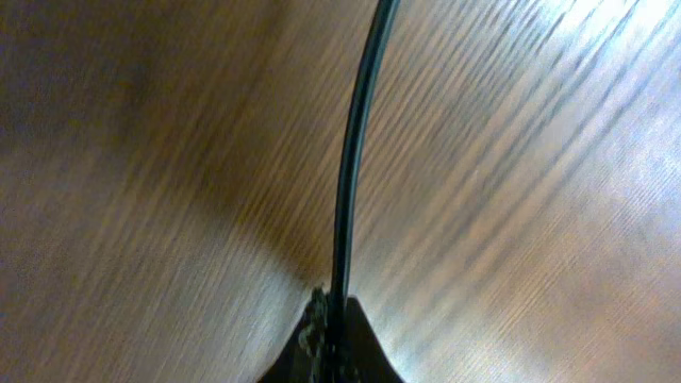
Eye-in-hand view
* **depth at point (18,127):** 7.4 cm
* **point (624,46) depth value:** 9.6 cm
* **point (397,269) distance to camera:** 11.0 cm
